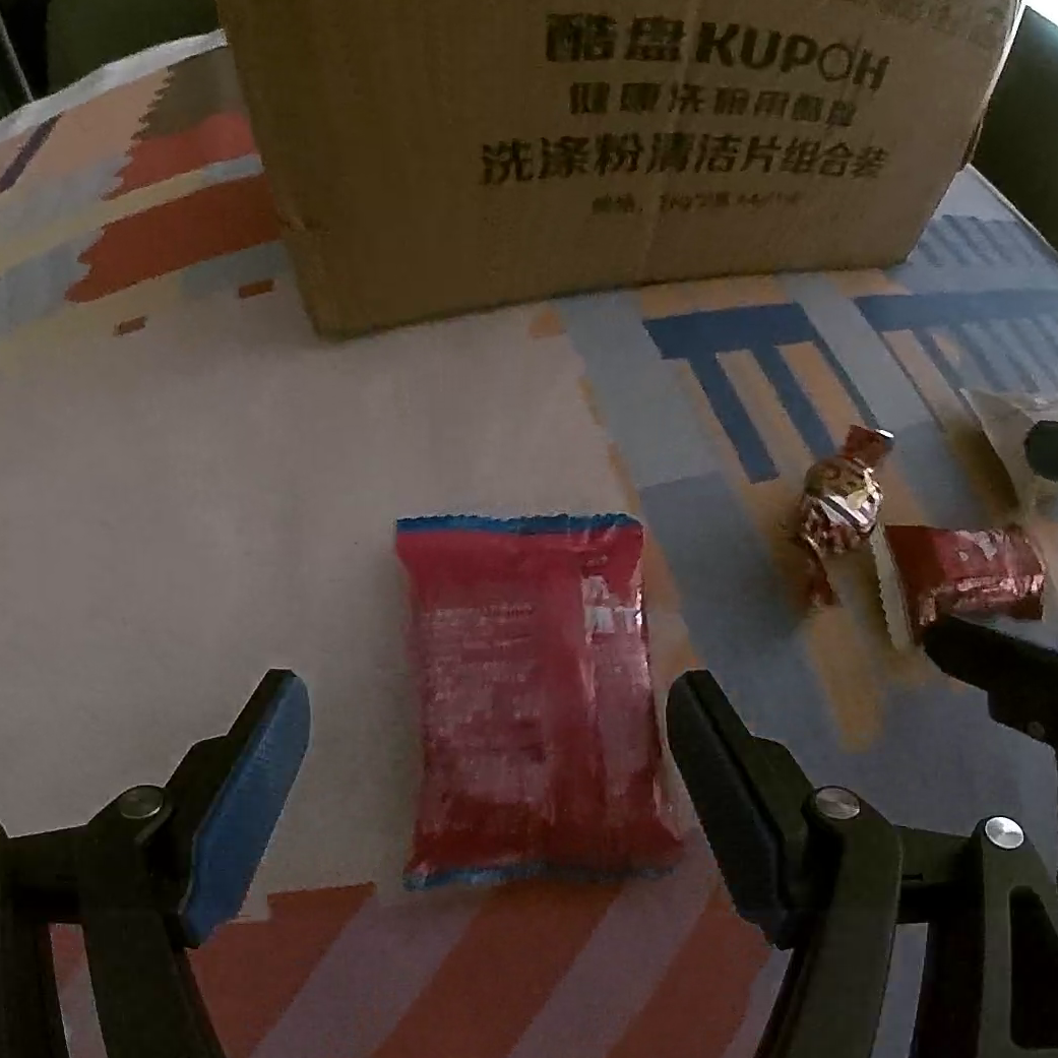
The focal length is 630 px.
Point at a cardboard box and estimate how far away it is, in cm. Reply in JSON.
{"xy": [532, 63], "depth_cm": 11.3}
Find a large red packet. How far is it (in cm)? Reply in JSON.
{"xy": [543, 756], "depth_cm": 11.2}
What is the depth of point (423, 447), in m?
0.17
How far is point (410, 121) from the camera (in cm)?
12.2
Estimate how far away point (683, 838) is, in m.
0.12
